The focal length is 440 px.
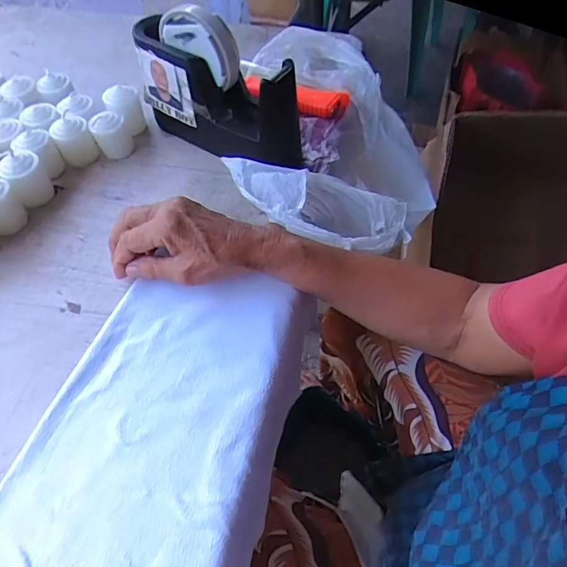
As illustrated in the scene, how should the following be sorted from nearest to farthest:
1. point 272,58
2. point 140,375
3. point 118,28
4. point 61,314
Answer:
1. point 140,375
2. point 61,314
3. point 272,58
4. point 118,28

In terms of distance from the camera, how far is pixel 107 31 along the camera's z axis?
0.67 metres

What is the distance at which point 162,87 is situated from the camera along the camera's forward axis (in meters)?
0.46

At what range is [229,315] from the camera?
37.0 centimetres

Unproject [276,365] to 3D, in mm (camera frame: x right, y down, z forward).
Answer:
(-6, 66, 351)

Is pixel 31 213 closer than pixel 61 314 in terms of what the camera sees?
No

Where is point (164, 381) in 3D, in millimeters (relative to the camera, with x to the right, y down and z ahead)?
(-92, 76, 341)

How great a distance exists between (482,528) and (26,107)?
59.0 cm

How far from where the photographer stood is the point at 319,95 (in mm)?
493

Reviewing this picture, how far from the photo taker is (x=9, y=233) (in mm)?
436

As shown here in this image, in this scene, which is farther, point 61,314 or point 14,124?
point 14,124

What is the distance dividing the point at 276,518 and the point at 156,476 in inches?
6.01

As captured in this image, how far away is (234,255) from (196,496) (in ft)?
0.57

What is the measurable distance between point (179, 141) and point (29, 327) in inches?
10.07

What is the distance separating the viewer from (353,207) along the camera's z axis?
0.46 m

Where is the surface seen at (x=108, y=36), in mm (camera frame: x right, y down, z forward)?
(-261, -369, 655)

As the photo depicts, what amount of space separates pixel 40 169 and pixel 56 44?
1.135 feet

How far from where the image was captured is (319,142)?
0.48 meters

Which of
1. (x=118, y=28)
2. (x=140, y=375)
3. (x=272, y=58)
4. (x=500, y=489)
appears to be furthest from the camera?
(x=118, y=28)

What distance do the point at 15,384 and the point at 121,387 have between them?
89 mm

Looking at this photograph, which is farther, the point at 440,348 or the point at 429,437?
the point at 429,437

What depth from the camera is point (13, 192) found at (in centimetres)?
42.9

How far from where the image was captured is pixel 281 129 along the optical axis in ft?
1.50
